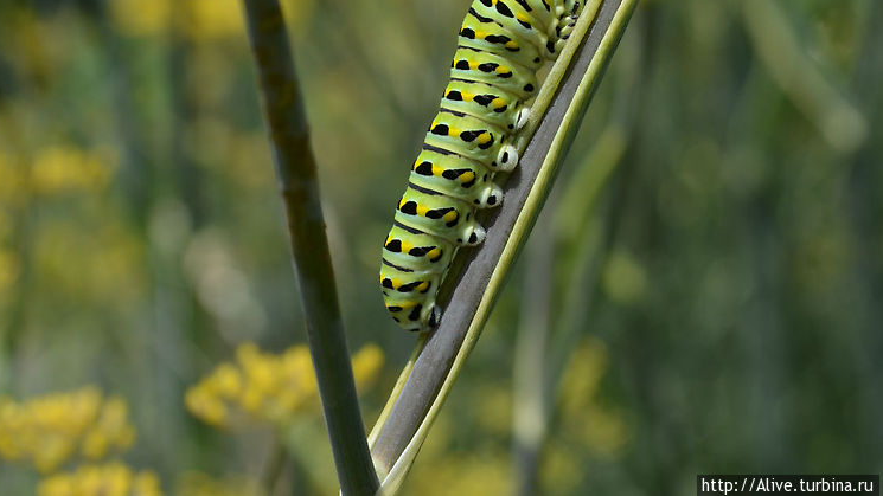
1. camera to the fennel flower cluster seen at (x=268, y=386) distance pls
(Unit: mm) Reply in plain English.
Roughly 297 millimeters from the viewpoint.
